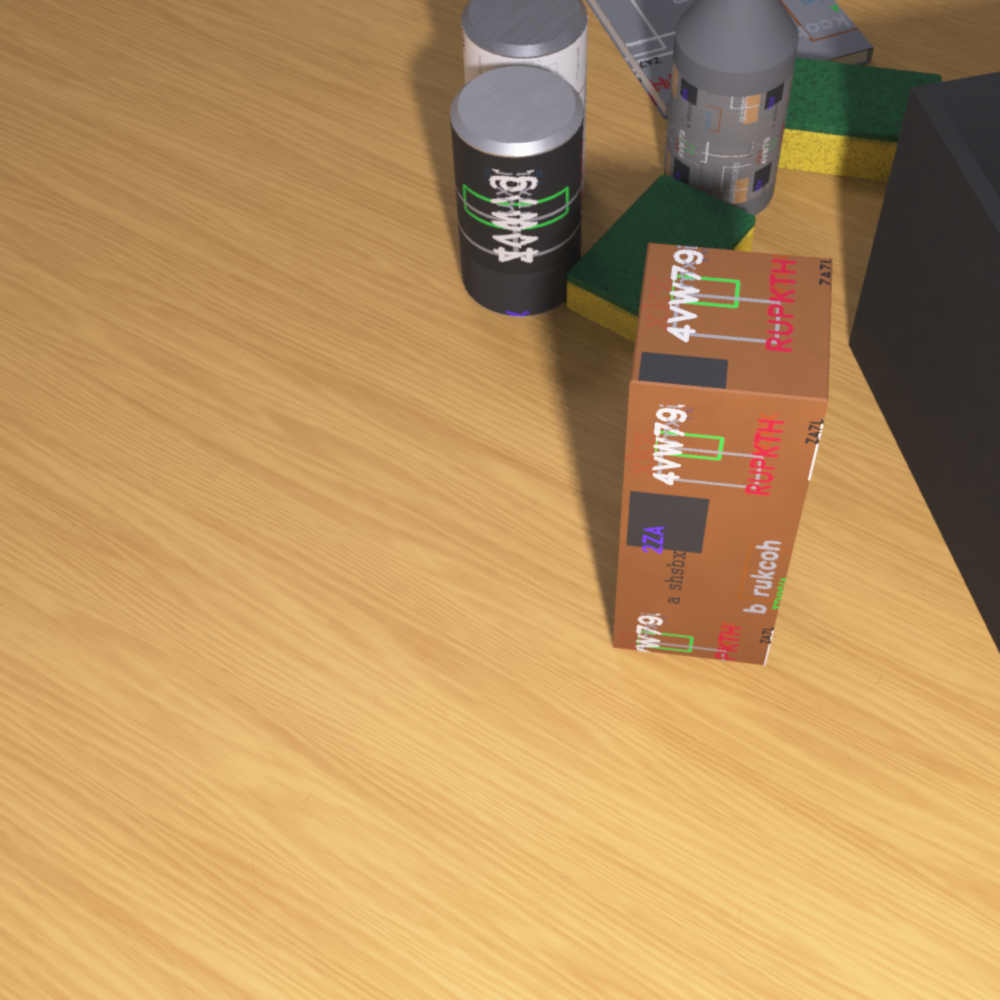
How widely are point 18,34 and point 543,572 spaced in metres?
0.541

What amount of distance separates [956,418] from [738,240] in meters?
0.182

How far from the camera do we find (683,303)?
1.785 ft

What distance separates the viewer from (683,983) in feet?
1.935

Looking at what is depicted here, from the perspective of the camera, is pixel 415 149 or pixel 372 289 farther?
pixel 415 149

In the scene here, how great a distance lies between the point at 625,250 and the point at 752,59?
4.60 inches

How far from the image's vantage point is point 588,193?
856 mm

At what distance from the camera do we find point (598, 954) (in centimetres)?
59.8

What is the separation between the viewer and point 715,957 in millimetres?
595

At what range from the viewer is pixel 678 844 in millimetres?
624

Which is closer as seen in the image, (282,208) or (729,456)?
(729,456)

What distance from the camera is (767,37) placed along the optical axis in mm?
748

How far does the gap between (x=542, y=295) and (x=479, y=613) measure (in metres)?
0.190

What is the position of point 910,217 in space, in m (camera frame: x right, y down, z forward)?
(0.188, -0.130, 0.672)

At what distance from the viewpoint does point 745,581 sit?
0.617 m

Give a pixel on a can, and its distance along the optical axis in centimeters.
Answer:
[518,188], 72.0 centimeters

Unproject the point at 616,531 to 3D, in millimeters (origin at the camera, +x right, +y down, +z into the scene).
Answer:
(57, 15, 718)

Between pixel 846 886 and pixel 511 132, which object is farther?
pixel 511 132

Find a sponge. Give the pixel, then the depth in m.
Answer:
[846, 117], 0.833 m
